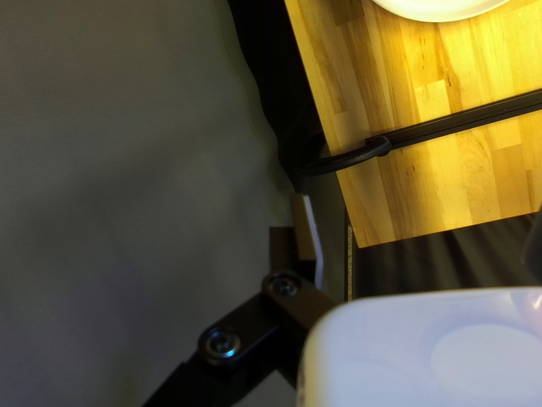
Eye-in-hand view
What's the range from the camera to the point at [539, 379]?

6.5 centimetres

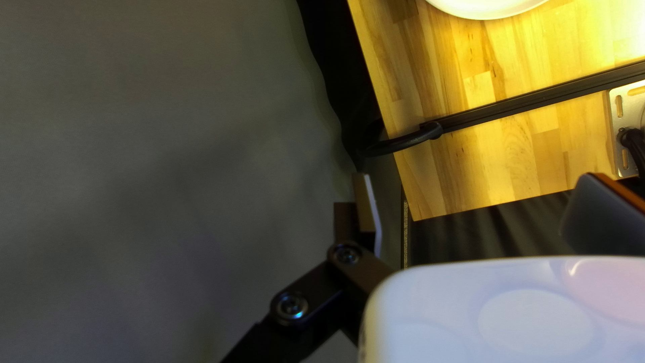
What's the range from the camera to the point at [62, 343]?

19.3 centimetres

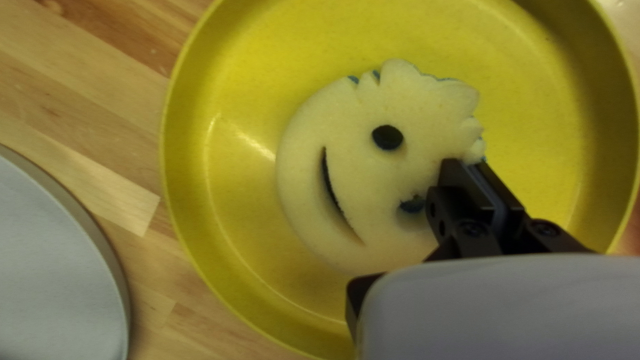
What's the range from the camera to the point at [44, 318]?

26.4 centimetres

